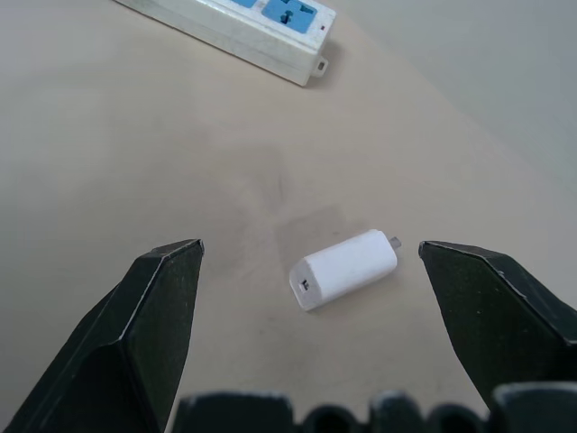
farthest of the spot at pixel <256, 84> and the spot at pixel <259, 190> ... spot at pixel <256, 84>
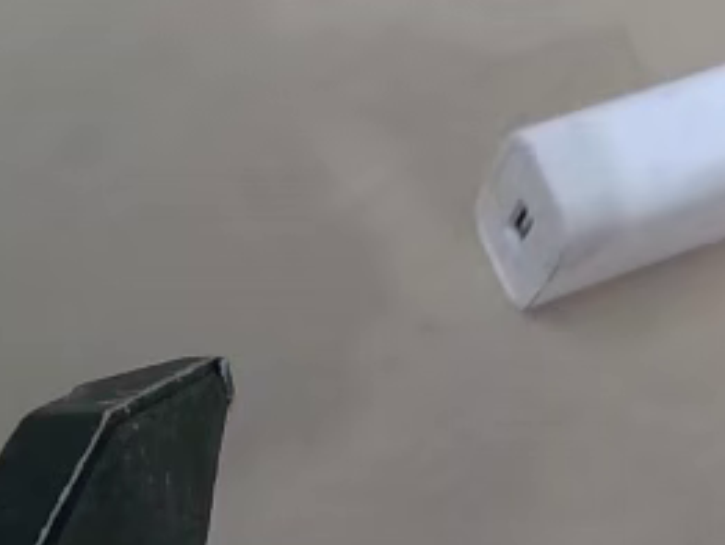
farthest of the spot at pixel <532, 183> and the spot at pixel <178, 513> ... spot at pixel <532, 183>
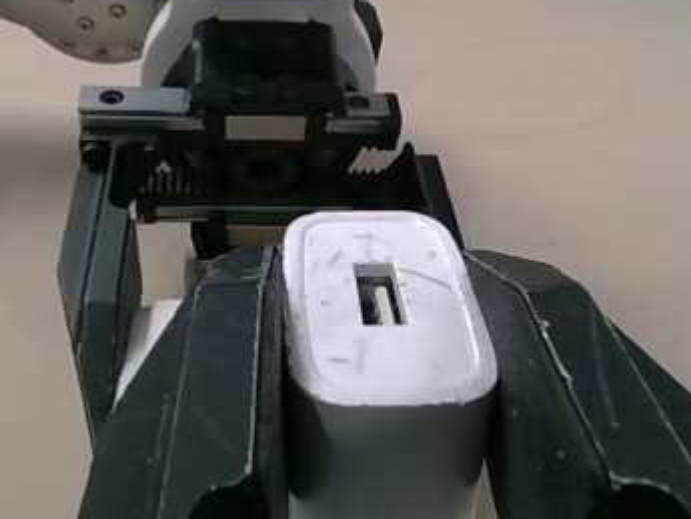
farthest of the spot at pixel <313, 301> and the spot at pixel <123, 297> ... spot at pixel <123, 297>
